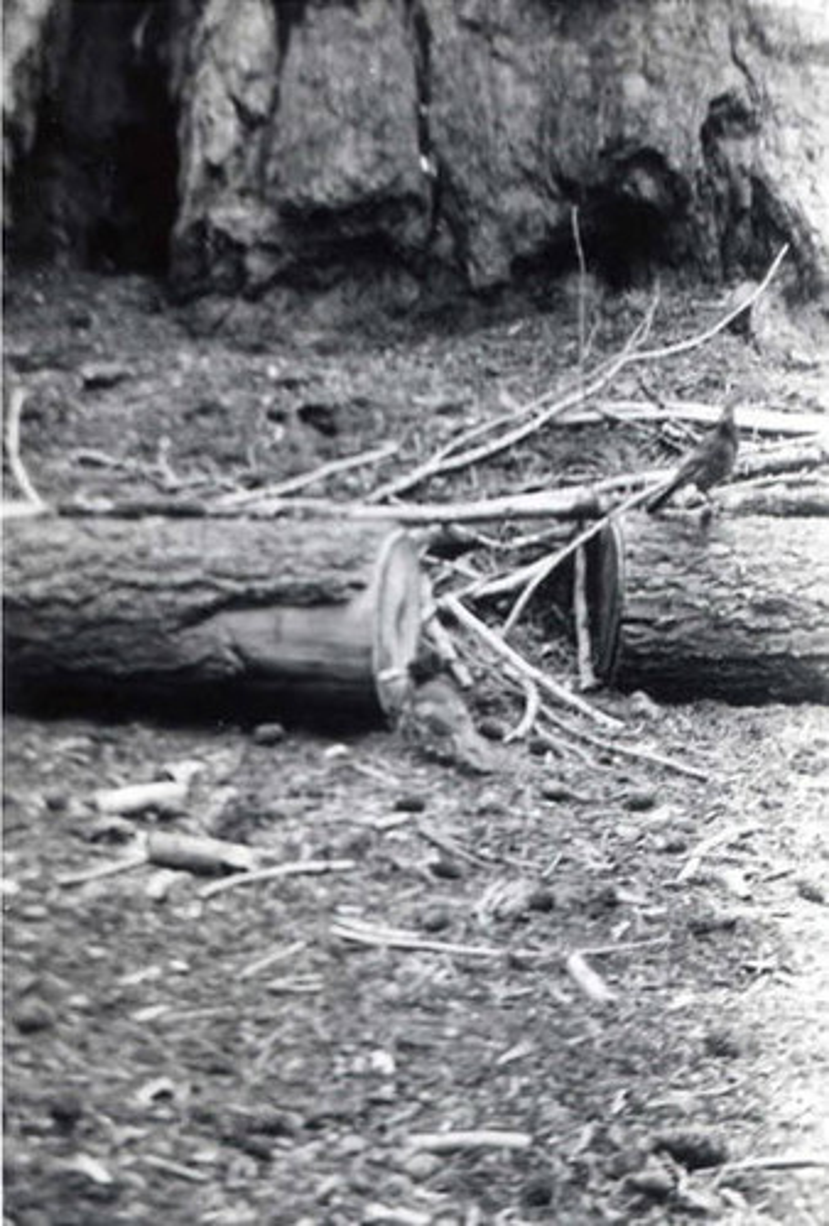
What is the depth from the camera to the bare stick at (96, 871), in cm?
704.9
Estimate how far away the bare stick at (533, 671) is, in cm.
742.7
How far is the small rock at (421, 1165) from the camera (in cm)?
682.1
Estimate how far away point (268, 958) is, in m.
7.029
